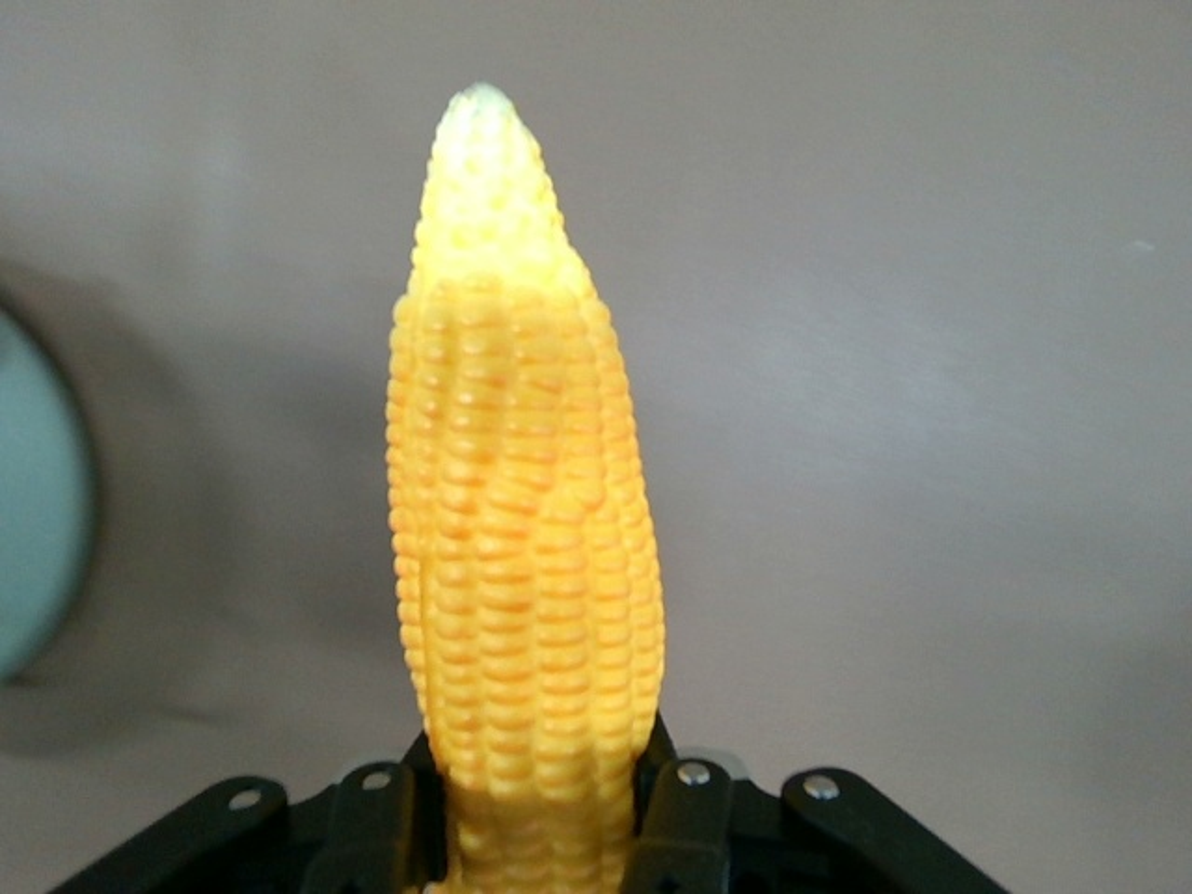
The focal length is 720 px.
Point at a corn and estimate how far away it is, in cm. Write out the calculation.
Pixel: (518, 513)
Opposite edges: (389, 503), (642, 478)
Span in the image = √((642 - 389)² + (503 - 478)²) = 254 px
Real span ≈ 4.3 cm
Distance = focal length · real span / span in the image = 720 · 4.3 / 254 = 12.2 cm
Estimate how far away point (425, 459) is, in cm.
11.5
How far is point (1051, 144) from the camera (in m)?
0.337
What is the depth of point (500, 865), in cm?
12.0
